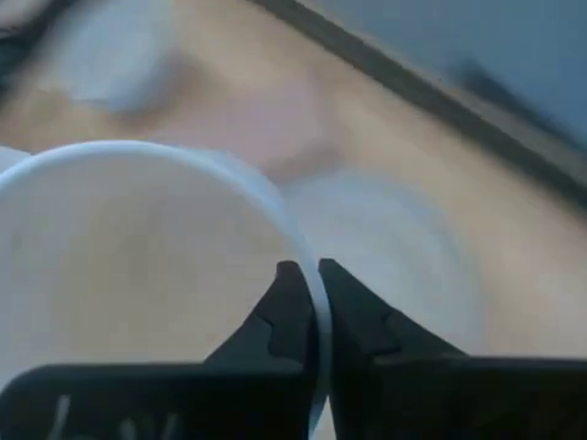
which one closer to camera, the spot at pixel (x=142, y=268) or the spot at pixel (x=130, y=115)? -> the spot at pixel (x=142, y=268)
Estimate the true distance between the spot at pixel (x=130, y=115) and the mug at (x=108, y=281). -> ~45.5 centimetres
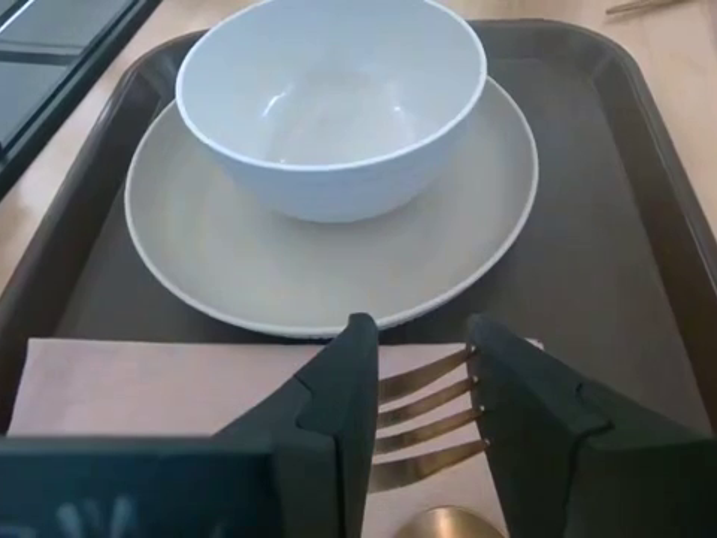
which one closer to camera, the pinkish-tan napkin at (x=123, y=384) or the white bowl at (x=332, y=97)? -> the pinkish-tan napkin
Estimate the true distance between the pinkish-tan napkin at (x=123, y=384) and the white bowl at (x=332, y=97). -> ~19.2 centimetres
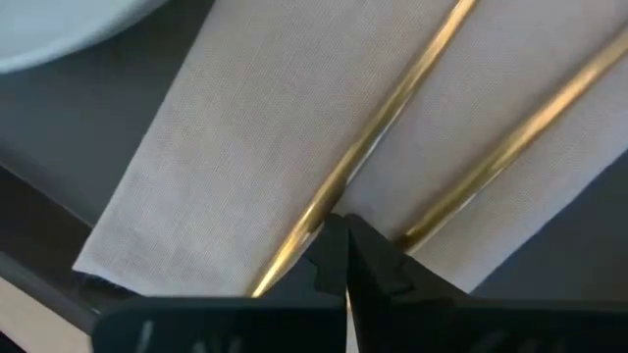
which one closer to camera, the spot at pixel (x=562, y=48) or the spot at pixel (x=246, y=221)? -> the spot at pixel (x=562, y=48)
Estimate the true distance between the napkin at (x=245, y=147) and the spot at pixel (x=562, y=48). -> ~9.2 centimetres
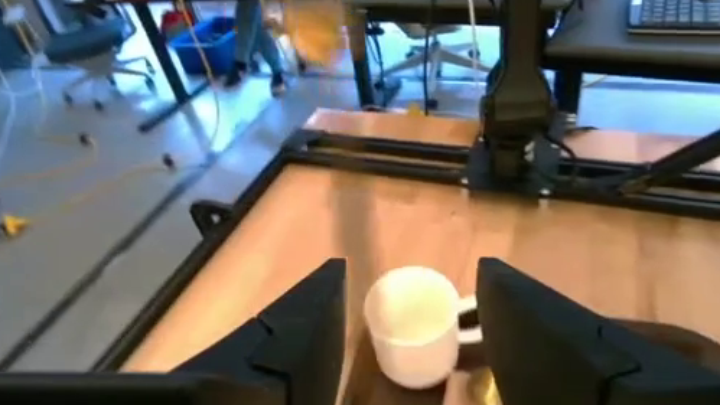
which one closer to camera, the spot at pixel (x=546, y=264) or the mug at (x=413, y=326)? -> the mug at (x=413, y=326)
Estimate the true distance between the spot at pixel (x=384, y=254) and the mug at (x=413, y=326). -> ~16.0 centimetres
